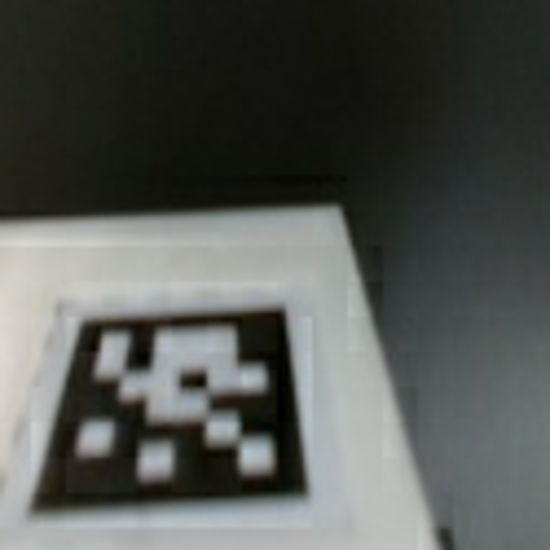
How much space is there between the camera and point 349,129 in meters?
0.093

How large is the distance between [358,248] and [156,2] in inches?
1.30

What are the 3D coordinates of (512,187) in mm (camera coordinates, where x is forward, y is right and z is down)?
(96, 32, -7)

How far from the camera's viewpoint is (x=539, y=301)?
100 mm

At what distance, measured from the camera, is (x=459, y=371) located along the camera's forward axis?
10.1 centimetres

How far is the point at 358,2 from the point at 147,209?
32 millimetres

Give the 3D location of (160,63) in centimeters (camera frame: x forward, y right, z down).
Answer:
(8.9, -1.5, -1.5)

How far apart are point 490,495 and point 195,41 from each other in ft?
0.186

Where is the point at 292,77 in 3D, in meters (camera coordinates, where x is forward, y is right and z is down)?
(0.091, 0.002, -0.015)

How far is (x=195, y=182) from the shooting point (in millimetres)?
92

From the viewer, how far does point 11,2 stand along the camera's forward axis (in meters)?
0.085

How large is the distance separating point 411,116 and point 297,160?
1.6cm

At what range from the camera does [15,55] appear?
0.087m

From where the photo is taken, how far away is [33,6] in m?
0.086

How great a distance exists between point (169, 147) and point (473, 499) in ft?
0.174

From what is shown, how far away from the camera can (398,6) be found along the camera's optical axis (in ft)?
0.296

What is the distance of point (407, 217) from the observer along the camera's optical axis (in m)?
0.096

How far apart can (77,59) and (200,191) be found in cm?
1.9
